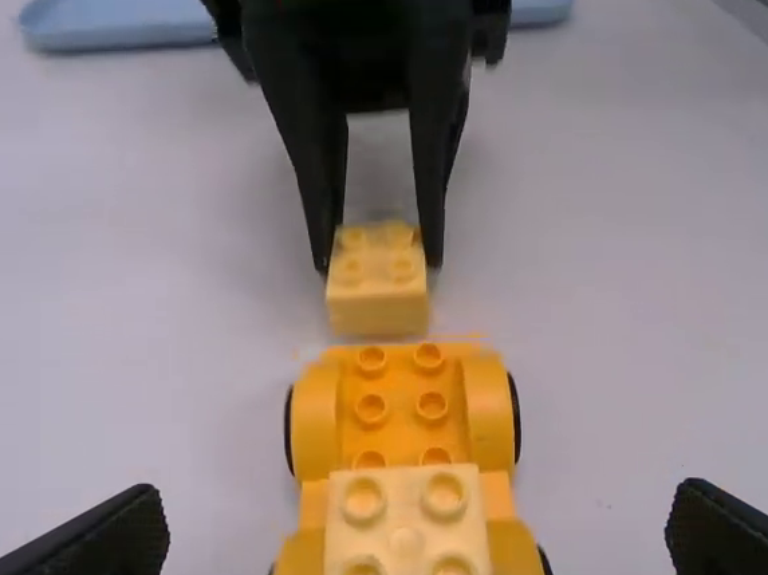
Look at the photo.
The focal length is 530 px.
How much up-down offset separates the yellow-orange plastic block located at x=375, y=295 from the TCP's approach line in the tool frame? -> 6 mm up
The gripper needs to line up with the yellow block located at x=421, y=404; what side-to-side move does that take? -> 1 mm right
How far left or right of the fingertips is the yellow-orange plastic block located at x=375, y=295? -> 13 mm left
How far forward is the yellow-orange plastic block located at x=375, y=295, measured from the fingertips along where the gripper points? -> 85 mm
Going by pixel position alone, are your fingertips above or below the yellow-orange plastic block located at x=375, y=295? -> below
